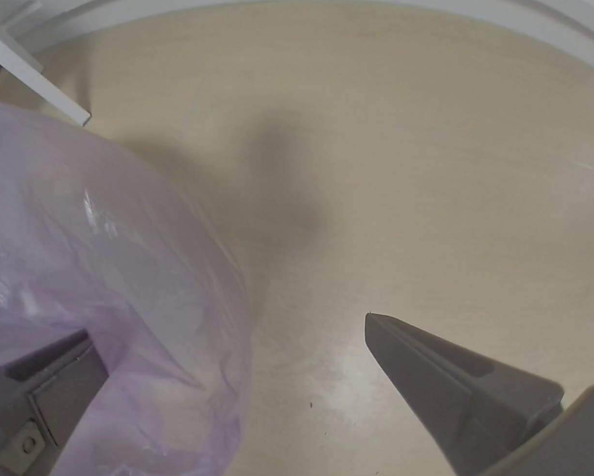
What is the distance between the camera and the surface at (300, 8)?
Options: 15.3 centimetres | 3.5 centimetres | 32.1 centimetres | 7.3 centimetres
32.1 centimetres

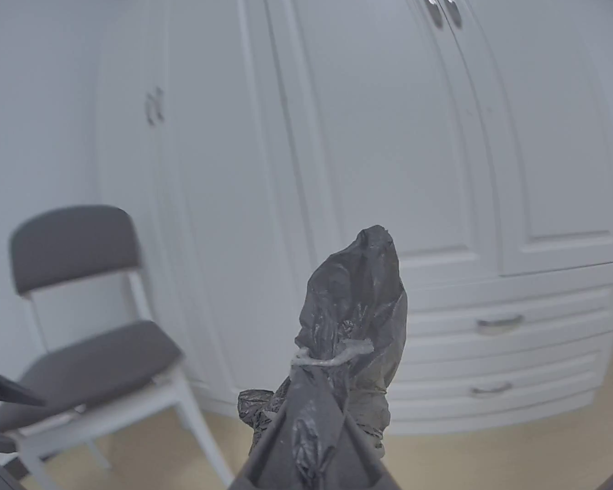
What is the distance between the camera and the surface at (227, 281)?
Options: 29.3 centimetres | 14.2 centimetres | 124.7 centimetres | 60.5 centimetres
60.5 centimetres

